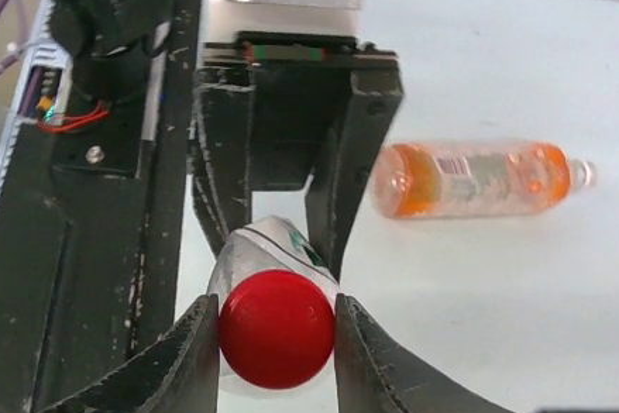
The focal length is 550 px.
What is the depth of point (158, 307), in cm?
43.7
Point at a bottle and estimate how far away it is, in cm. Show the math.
Location: (475, 178)
Endpoints: (483, 140), (485, 217)
Apparent span = sqrt((485 - 483)^2 + (217 - 140)^2) = 77 px
Real span: about 7.1 cm
Distance from the camera = focal length * real span / apparent span = 550 * 7.1 / 77 = 50.7 cm
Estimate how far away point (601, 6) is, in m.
0.727
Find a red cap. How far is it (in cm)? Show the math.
Location: (278, 322)
Endpoints: (276, 271), (276, 389)
Apparent span = 389 - 271 = 118 px
Real span: about 3.0 cm
Distance from the camera = focal length * real span / apparent span = 550 * 3.0 / 118 = 14.0 cm
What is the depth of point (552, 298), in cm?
50.1
